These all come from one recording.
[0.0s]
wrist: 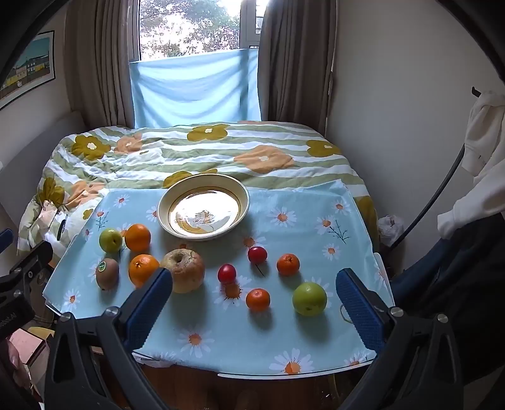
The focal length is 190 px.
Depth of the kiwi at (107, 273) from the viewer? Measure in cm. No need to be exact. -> 26 centimeters
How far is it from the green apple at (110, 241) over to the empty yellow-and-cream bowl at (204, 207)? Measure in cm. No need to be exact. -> 22 centimeters
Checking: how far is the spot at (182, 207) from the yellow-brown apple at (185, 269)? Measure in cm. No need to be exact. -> 20 centimeters
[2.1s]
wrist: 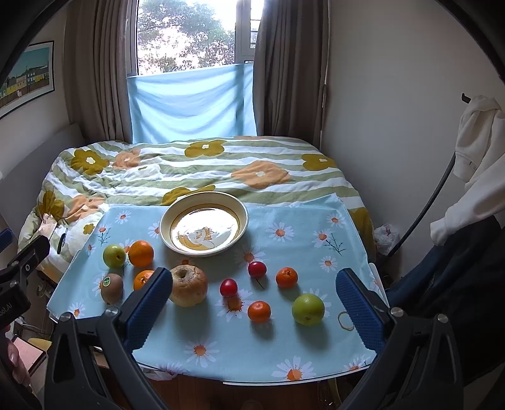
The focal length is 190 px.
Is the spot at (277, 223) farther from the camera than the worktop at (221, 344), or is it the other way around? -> the spot at (277, 223)
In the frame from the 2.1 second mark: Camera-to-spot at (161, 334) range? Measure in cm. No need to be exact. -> 25 centimeters
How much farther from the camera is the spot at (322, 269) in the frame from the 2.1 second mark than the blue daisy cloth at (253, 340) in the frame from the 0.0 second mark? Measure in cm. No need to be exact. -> 12 centimeters
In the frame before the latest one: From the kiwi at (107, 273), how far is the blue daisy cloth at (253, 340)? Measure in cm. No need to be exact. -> 27 centimeters
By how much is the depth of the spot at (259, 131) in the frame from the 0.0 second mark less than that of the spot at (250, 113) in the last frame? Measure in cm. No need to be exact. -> 36 centimeters
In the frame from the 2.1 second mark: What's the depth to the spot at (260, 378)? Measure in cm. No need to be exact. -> 20 centimeters
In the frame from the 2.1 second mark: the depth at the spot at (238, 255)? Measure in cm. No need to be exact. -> 38 centimeters
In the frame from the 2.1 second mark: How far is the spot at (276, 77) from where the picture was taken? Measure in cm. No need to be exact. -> 118 centimeters
